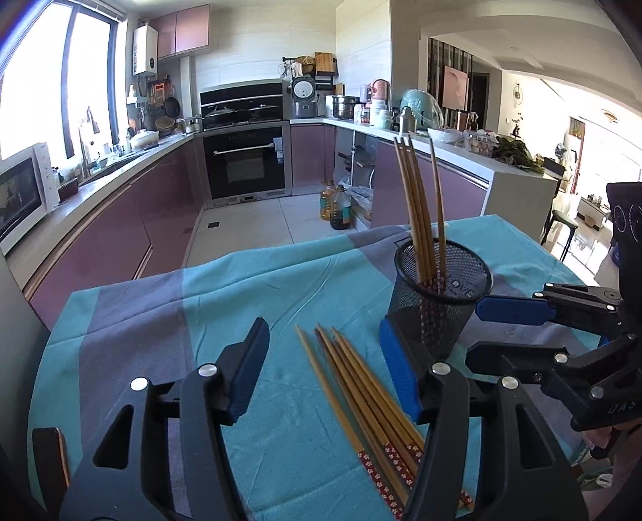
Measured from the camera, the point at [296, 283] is 0.292 m away.
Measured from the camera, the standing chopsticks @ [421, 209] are 0.198 m away.
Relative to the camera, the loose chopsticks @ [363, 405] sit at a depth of 0.171 m.
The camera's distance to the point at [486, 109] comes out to 2.829 m.
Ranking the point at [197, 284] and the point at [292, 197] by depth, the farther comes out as the point at [292, 197].
